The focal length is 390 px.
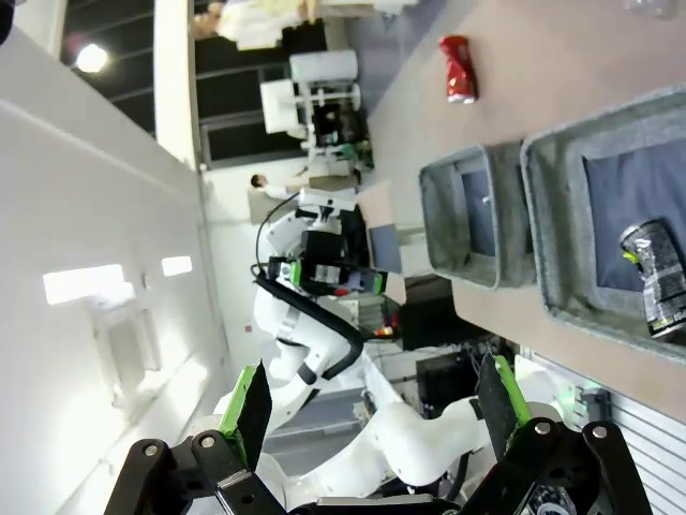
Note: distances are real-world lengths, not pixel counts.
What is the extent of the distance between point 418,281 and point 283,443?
161.34 inches

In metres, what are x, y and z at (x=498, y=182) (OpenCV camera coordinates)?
(0.222, -0.118, 0.515)

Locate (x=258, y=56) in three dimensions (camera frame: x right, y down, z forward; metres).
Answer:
(-1.245, -3.218, 5.361)

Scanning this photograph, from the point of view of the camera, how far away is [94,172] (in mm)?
2524

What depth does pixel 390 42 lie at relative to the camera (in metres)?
3.131

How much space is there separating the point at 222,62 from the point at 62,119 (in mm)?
3906

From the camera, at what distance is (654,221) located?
29.7 centimetres

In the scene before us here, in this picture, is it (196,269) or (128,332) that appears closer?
(128,332)

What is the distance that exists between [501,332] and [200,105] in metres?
5.807

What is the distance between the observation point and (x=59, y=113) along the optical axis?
2003mm

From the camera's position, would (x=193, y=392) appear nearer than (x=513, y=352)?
No

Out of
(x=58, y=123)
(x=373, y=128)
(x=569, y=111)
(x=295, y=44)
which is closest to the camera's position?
(x=569, y=111)

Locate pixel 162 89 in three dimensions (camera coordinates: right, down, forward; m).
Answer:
(-2.646, -2.636, 5.049)

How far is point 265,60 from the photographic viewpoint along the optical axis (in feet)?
17.621

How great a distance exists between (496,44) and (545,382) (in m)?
0.680

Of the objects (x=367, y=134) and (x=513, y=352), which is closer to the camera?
(x=513, y=352)

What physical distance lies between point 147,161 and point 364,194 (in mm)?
2665

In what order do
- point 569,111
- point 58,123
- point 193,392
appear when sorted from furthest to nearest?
point 193,392 → point 58,123 → point 569,111

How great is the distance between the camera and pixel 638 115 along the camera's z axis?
0.286m

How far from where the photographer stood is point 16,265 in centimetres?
152.2

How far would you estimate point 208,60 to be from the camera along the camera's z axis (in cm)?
529.9

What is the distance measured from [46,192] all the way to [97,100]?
3.799ft

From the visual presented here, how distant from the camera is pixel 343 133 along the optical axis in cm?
459.3
